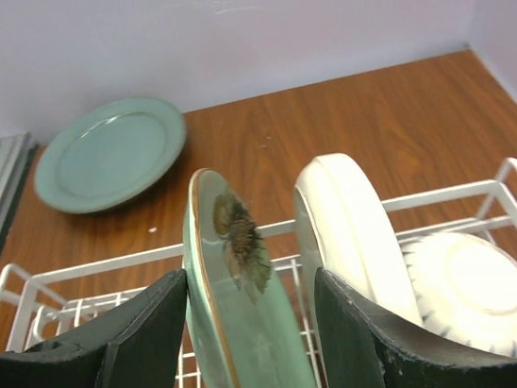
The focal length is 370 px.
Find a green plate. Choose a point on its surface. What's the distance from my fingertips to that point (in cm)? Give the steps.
Where the fingertips would meet: at (250, 277), depth ≈ 14.9 cm
Green plate: at (115, 151), depth ≈ 52.5 cm
Ahead = object depth − fingertip depth = 52.5 − 14.9 = 37.6 cm
Right of the fingertips ≈ -19.5 cm
Down from the fingertips ≈ -13.3 cm
Straight-line distance = √(ahead² + right² + down²) = √(37.6² + (-19.5)² + (-13.3)²) = 44.4 cm
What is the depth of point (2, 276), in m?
0.288
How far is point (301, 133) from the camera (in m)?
0.513
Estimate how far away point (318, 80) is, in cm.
58.2
